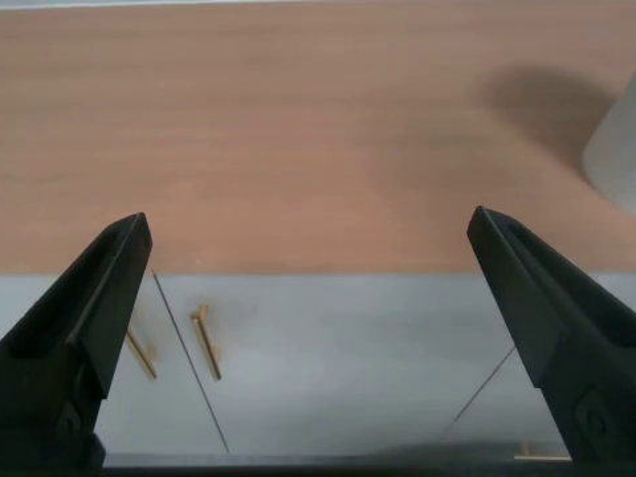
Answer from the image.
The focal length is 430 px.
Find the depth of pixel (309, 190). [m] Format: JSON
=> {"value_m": 0.412}
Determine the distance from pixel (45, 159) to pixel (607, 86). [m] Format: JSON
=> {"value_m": 0.682}
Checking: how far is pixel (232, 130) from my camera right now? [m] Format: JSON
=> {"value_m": 0.469}
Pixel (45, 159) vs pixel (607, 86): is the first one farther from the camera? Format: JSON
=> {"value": false}
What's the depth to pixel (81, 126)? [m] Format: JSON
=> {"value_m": 0.464}
